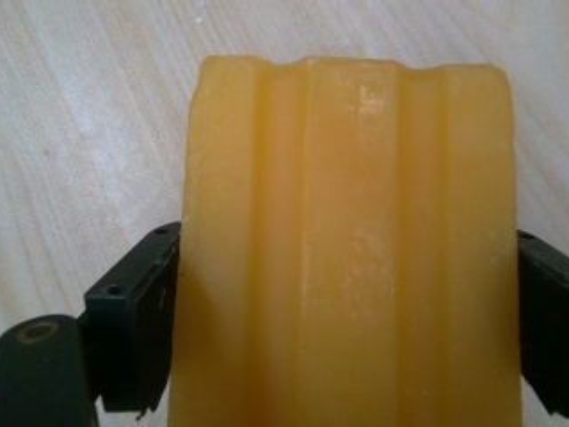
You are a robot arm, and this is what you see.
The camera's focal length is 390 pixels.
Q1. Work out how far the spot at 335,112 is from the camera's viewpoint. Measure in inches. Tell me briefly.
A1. The distance between the lens and the spot at 335,112 is 3.1 in.

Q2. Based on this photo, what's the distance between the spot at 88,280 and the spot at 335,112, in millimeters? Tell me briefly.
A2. The distance of the spot at 88,280 from the spot at 335,112 is about 84 mm.

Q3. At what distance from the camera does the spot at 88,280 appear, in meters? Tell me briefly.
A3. The camera sees the spot at 88,280 at a depth of 0.112 m.

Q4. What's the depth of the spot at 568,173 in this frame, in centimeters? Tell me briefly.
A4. From the lens, the spot at 568,173 is about 11.1 cm away.

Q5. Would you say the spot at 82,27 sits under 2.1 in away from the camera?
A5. Nope.

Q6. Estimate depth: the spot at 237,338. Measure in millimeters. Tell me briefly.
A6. The z-distance from the camera to the spot at 237,338 is 77 mm.

